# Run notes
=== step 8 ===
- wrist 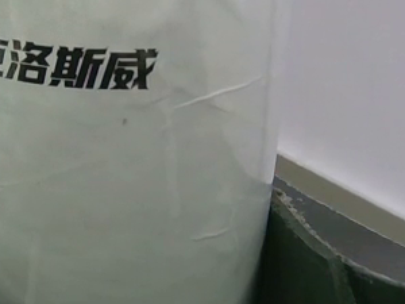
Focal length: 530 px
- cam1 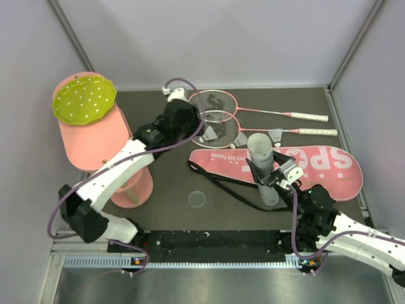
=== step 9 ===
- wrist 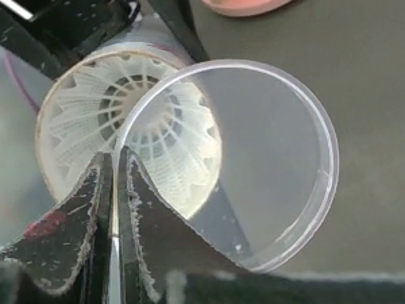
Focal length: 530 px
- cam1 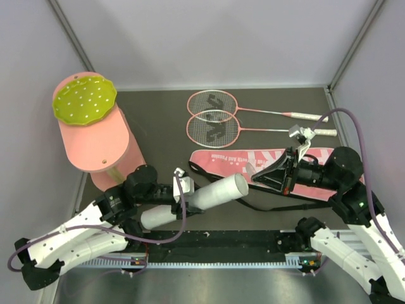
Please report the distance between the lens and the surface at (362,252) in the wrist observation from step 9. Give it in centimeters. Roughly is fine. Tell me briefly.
Its depth is about 46cm.
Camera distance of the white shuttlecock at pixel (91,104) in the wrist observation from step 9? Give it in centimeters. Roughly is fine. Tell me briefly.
Estimated at 19cm.
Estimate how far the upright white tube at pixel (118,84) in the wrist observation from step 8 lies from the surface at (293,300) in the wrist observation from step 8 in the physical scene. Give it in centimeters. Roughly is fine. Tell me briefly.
I'd say 5cm.
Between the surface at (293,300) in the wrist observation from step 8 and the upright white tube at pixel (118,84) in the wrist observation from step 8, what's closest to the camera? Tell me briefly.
Should be the upright white tube at pixel (118,84) in the wrist observation from step 8.
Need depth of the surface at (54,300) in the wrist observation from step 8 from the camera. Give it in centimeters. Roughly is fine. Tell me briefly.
It's about 8cm away.
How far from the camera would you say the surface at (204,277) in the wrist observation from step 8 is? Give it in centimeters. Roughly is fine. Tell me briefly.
Looks like 9cm.
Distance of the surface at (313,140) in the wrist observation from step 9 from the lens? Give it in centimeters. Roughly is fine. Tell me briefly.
I'd estimate 18cm.
